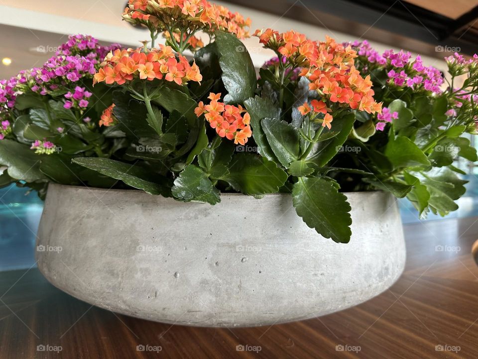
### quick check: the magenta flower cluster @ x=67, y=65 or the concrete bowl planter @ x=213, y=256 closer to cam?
That's the concrete bowl planter.

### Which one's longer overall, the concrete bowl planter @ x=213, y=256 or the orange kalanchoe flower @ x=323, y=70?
Going with the concrete bowl planter.

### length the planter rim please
It comes to about 30 cm.

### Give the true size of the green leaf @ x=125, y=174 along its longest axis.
It comes to about 9 cm.

